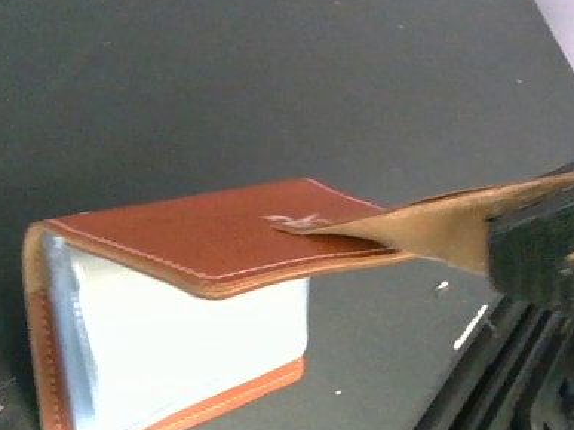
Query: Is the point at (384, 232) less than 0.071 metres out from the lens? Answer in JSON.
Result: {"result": false}
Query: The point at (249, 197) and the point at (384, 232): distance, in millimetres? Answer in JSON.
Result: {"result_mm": 64}
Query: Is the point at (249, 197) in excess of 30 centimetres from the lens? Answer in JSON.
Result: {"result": false}
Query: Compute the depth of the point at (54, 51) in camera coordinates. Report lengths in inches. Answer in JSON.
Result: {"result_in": 8.8}
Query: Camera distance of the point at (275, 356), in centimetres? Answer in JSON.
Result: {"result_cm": 21.3}
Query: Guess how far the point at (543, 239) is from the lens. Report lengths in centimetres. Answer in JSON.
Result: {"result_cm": 11.1}
